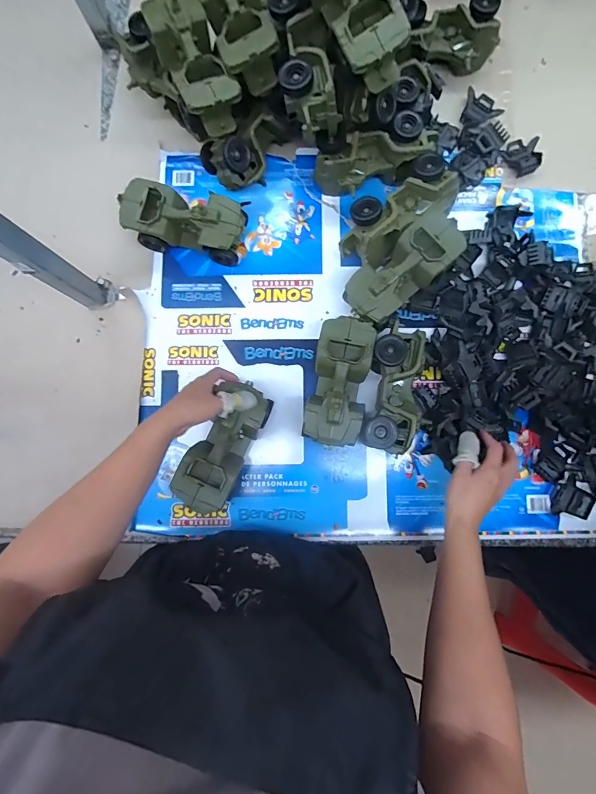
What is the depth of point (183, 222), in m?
0.54
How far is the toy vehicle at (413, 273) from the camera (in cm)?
55.3
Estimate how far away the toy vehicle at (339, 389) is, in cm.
55.0
